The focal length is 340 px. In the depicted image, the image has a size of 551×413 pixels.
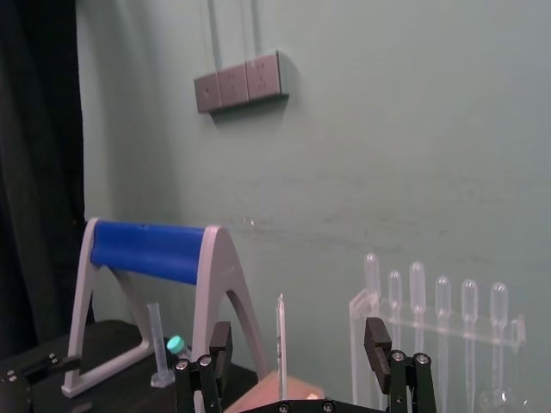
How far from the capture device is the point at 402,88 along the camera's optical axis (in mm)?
606

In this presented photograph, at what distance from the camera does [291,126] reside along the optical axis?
0.756 meters

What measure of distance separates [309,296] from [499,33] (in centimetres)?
61.3

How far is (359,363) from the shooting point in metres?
0.381

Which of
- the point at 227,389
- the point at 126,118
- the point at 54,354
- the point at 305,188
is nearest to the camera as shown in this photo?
the point at 54,354

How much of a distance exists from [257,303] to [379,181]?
464mm

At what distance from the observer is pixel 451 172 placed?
582 millimetres

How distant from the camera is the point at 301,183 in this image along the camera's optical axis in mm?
765

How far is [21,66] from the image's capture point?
806 mm

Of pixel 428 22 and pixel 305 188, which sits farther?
pixel 305 188

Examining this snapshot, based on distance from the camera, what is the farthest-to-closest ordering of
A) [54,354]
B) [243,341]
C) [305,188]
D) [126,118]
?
[126,118] > [243,341] > [305,188] > [54,354]

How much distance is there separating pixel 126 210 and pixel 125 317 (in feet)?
1.383

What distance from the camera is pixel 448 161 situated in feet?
1.909

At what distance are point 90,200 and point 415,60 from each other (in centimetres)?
127.3

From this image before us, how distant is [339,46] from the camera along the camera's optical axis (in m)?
0.660

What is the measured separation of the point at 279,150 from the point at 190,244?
42.2 centimetres

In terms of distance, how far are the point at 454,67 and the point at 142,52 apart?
87.3 centimetres

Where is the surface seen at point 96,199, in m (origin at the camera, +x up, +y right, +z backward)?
(0.050, -0.715, -1.325)

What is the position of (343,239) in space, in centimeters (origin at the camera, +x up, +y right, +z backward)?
(-5.9, 13.9, -72.5)

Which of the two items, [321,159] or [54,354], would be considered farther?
[321,159]

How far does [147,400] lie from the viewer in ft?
1.695

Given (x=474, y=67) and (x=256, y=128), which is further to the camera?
(x=256, y=128)

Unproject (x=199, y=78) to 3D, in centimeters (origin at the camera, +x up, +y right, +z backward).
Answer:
(33.2, -19.8, -84.0)
